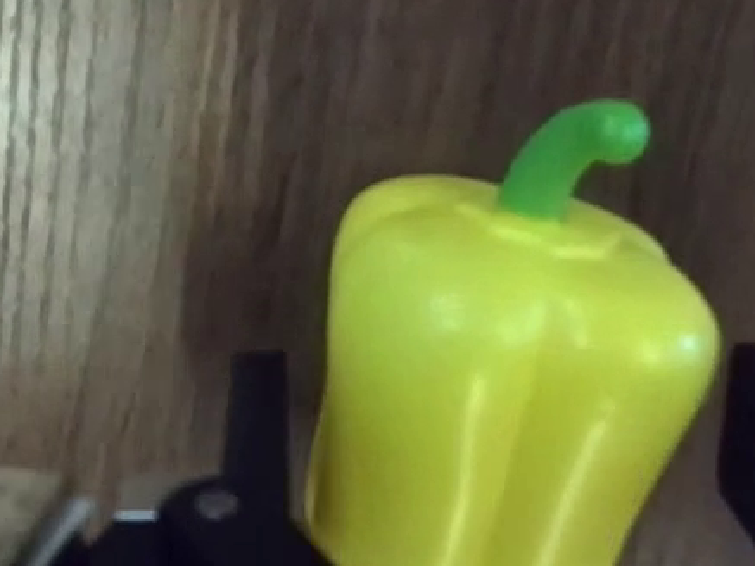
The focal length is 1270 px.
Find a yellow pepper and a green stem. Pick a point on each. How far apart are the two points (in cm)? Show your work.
Yellow pepper: pixel (522, 332), depth ≈ 14.0 cm
Green stem: pixel (591, 133), depth ≈ 13.9 cm
Offset across the image ≈ 2.3 cm
Depth offset = 14.0 - 13.9 = 0.1 cm
Straight-line distance = √(offset across the image² + depth offset²) = √(2.3² + 0.1²) = 2.3 cm
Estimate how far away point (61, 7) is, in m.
0.168
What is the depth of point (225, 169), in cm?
17.4
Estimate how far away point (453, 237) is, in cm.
14.3
